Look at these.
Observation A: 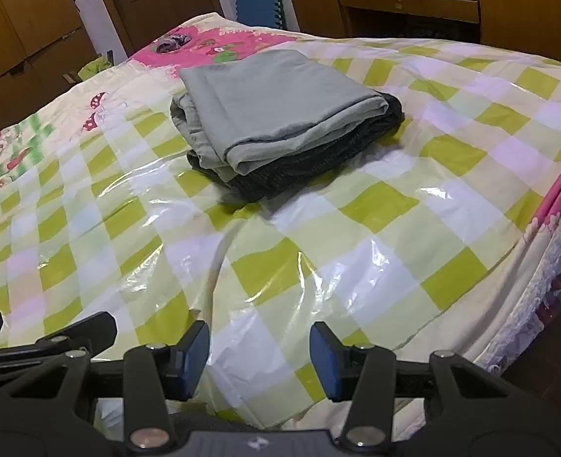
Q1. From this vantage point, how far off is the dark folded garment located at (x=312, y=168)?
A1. 37.5 cm

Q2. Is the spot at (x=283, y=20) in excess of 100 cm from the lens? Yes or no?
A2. Yes

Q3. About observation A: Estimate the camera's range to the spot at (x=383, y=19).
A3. 130.2 cm

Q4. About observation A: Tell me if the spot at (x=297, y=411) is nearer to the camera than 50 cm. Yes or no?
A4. Yes

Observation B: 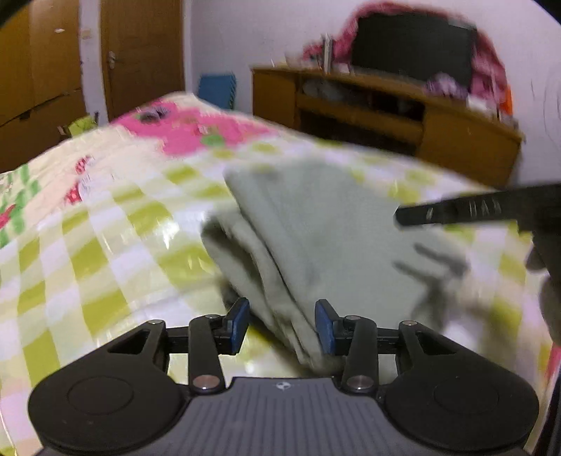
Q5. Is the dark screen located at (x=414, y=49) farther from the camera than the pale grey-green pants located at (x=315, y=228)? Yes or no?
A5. Yes

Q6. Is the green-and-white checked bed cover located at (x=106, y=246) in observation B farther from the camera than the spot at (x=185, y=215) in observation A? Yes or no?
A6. No

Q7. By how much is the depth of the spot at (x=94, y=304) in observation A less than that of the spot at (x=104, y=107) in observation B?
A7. 153.9 cm

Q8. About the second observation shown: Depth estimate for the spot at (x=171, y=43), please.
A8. 198.7 cm

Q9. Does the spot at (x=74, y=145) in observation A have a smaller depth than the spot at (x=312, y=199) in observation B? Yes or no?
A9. No

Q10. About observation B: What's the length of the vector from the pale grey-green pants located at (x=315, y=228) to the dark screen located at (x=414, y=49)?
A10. 125.1 cm

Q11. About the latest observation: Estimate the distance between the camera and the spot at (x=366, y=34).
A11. 99.5 cm

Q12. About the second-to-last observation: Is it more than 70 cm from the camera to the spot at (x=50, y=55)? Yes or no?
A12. Yes

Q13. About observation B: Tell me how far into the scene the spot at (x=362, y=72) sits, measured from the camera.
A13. 109.0 cm

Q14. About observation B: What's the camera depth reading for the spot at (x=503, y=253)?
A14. 28.3 cm

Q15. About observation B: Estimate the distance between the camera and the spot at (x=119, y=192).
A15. 40.4 cm

